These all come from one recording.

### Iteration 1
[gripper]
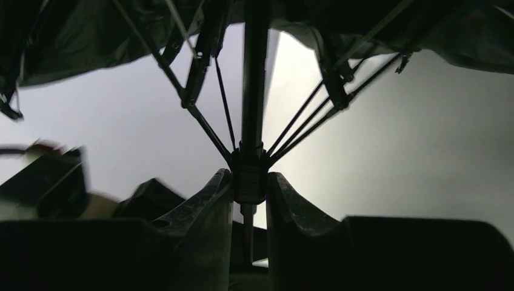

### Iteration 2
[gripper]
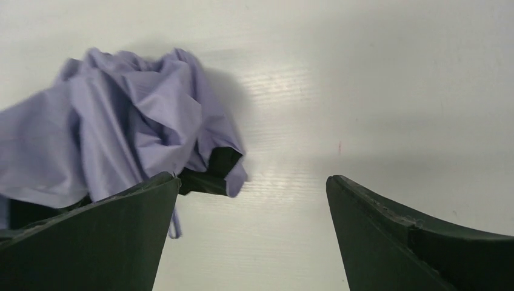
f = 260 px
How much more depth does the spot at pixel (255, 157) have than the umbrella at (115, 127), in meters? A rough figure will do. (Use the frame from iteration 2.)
The spot at pixel (255, 157) sits 0.11 m further back.
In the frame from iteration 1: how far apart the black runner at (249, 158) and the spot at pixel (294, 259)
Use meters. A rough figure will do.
Around 0.07 m.
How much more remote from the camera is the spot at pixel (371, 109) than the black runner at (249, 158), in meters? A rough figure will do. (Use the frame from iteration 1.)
Depth difference is 0.29 m.
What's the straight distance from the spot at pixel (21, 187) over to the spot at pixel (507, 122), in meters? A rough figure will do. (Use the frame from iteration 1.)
Estimated: 0.40 m.
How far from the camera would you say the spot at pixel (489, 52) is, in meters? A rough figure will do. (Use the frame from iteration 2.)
Somewhere near 0.25 m.
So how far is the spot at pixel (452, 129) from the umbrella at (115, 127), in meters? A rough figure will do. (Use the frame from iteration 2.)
The distance is about 0.33 m.
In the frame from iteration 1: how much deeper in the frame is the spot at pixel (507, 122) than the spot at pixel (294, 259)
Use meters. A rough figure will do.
Around 0.20 m, I think.
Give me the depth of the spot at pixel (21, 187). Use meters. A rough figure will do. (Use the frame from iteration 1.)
Estimated at 0.14 m.
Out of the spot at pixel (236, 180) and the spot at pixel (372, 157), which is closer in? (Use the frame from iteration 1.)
The spot at pixel (236, 180) sits closer.
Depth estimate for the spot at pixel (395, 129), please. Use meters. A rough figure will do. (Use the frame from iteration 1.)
Looks like 0.37 m.
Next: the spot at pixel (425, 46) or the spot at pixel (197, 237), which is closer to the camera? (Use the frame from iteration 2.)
The spot at pixel (425, 46).
